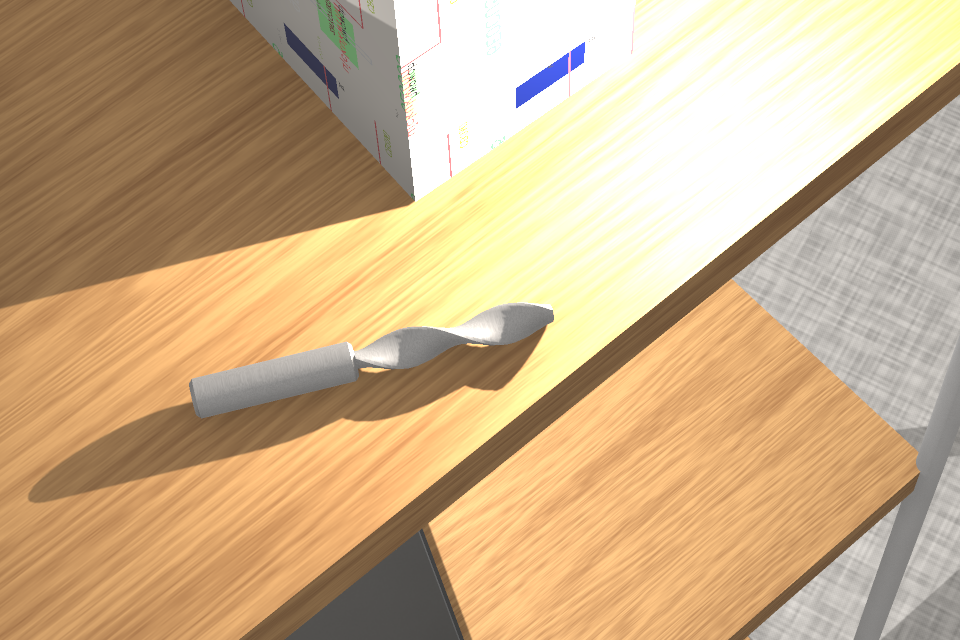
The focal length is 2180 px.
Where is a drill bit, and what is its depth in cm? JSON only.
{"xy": [348, 361], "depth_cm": 47.7}
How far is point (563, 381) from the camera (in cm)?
48.4
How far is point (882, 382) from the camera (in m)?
1.198
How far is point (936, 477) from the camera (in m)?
0.812
